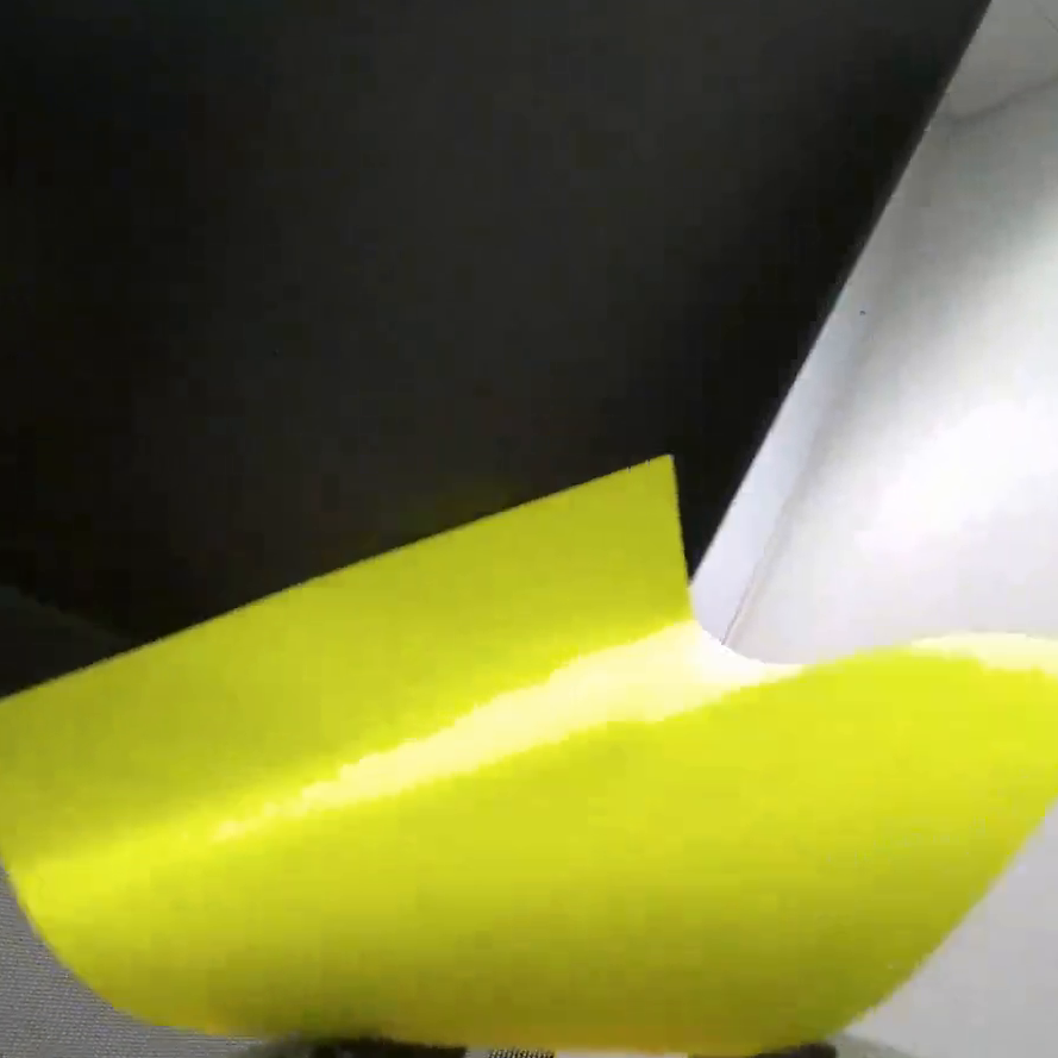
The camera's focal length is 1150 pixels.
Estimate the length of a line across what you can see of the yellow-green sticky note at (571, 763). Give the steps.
Physical span ≈ 5.4 cm
Edges: (484, 517), (675, 1055)
Apparent span = √((675 − 484)² + (1055 − 517)²) = 571 px
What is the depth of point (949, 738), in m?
0.100
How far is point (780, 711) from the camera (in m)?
0.099
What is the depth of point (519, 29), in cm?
9.8
